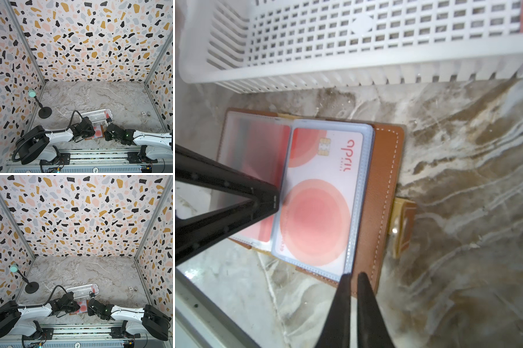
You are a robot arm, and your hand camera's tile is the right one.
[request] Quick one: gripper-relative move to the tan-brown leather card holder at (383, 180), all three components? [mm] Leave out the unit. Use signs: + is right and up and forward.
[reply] (20, 29, 44)
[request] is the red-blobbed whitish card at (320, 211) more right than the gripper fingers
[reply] nope
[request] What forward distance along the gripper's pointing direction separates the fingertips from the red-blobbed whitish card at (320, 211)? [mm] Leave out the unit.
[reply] 44
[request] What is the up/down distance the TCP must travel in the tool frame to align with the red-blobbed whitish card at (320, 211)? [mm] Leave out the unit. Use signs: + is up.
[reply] 7
